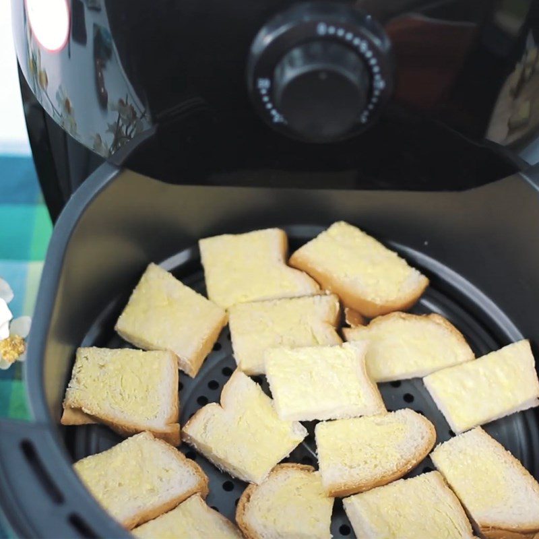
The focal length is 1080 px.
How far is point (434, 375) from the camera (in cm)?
68.9
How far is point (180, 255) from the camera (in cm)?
74.3
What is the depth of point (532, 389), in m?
0.680
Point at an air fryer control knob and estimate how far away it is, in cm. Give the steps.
Pixel: (321, 89)
Edge pixels: (314, 139), (327, 41)
Apparent size = sqrt((327 - 314)**2 + (139 - 41)**2) = 99 px
True size ~ 4.8 cm
Distance from the camera = focal length * true size / apparent size = 1080 * 4.8 / 99 = 52.4 cm
